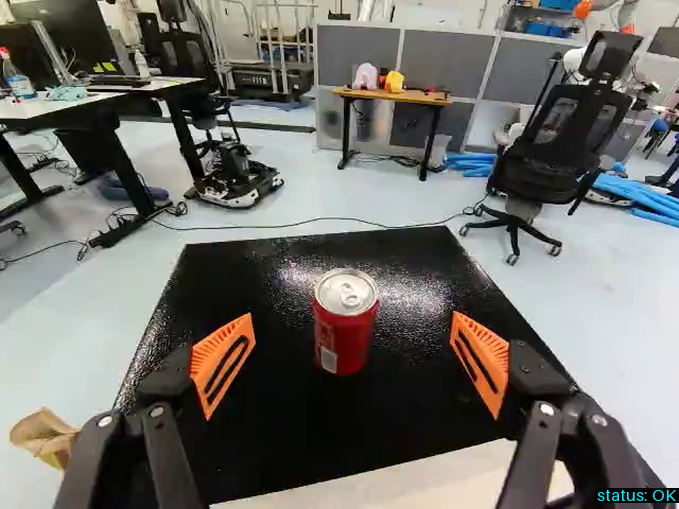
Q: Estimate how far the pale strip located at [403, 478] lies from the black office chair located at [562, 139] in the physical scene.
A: approx. 1756 mm
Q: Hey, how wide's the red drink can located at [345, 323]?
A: approx. 53 mm
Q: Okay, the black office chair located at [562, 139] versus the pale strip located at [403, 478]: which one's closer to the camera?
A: the pale strip
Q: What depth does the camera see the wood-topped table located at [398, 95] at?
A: approx. 2155 mm
